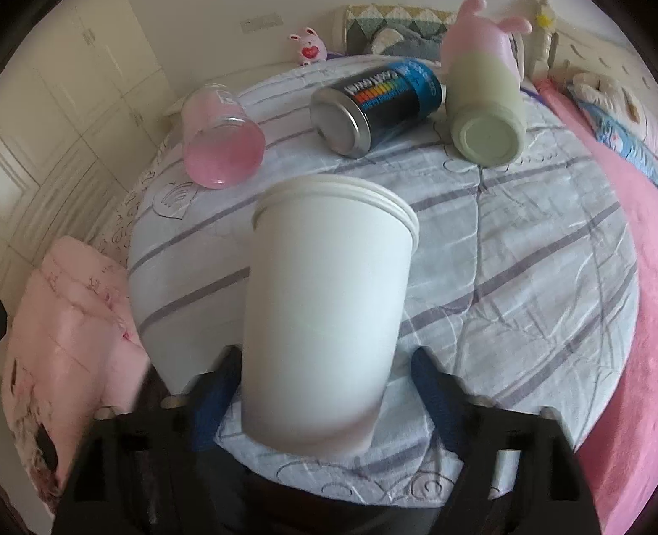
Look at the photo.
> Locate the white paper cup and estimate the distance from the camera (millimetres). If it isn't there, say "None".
(327, 314), 78 millimeters
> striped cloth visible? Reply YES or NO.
YES
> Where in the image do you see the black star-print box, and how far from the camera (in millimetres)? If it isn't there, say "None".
None
